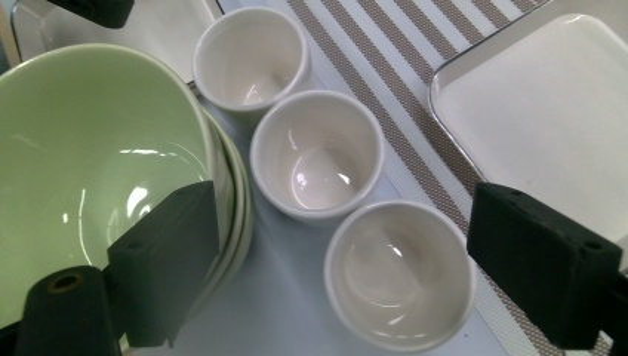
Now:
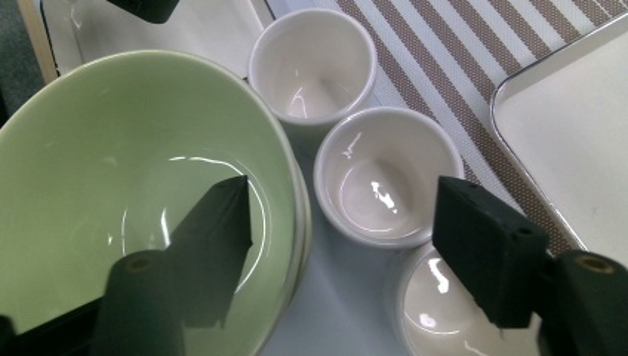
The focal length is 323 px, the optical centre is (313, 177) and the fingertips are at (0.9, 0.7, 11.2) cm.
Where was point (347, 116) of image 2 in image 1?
[280, 101]
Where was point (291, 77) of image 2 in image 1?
[241, 73]
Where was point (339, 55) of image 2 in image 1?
[282, 49]
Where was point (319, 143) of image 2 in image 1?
[255, 126]
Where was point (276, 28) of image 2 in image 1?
[218, 26]
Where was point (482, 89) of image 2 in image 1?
[421, 74]
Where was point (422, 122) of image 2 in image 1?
[346, 100]
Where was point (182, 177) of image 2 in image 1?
[135, 168]
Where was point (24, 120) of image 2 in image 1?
out of view
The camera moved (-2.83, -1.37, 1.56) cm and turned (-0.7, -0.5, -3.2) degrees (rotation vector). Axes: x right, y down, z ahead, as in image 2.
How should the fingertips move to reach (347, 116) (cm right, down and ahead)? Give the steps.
Same point in image 1: (280, 101)
Lens distortion: small
Corrected for the turn = (280, 101) rotated by (0.7, 0.5, 3.2) degrees = (287, 95)
Parallax in x = 287 - 347 = -60 px
Pixels from centre = 287 - 313 = -26 px
Depth = (focal length × move right - pixels from centre × move ahead) / parallax = (323 × (-2.83) - (-26) × 1.56) / (-60) = (-914.09 - (-40.56)) / (-60) = -873.53 / (-60) = 14.6 cm
Right of the camera = (x - centre x) × depth / focal length = (347 - 313) × 14.6 / 323 = 1.5 cm
Down from the camera = (y - centre y) × depth / focal length = (116 - 177) × 14.6 / 323 = -2.8 cm
Offset = (right, down, depth) - fingertips = (1.5, -2.8, 14.6) - (0.9, 0.7, 11.2) = (0.6, -3.5, 3.4) cm
Between the fingers? no
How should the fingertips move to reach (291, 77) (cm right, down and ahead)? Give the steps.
Same point in image 1: (241, 73)
Lens distortion: small
Corrected for the turn = (241, 73) rotated by (0.7, 0.5, 3.2) degrees = (250, 65)
Parallax in x = 250 - 291 = -41 px
Pixels from centre = 250 - 313 = -63 px
Depth = (focal length × move right - pixels from centre × move ahead) / parallax = (323 × (-2.83) - (-63) × 1.56) / (-41) = (-914.09 - (-98.28)) / (-41) = -815.81 / (-41) = 19.9 cm
Right of the camera = (x - centre x) × depth / focal length = (291 - 313) × 19.9 / 323 = -1.4 cm
Down from the camera = (y - centre y) × depth / focal length = (77 - 177) × 19.9 / 323 = -6.2 cm
Offset = (right, down, depth) - fingertips = (-1.4, -6.2, 19.9) - (0.9, 0.7, 11.2) = (-2.3, -6.9, 8.7) cm
Between the fingers? no
